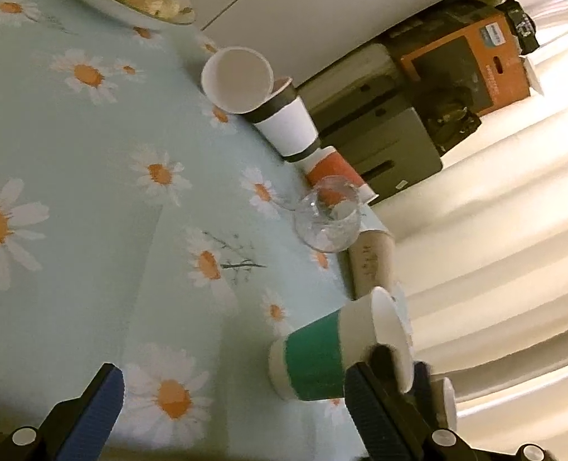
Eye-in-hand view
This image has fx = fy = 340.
Q1. What depth would a depth sensor at the camera report for point (14, 366) (centimeters)?
A1. 10.2

Q2. is point (99, 314) more distant from the lens than point (305, 333)
A2. No.

Q3. Checking: how far is point (99, 314) from point (52, 88) (centimeters)?
A3. 16.0

Q4. Measure the straight-line distance from point (286, 310) to point (305, 333). In centimeters, please.
A4. 6.1

Q5. Please tell me the depth of point (6, 31) as seen from the camera. In centimeters, please.
A5. 16.2

Q6. If I'm looking through this camera, how far away is point (52, 88) (centimeters)?
A6. 18.2

Q7. Which is the far one, point (9, 421) or point (286, 310)?
A7. point (286, 310)

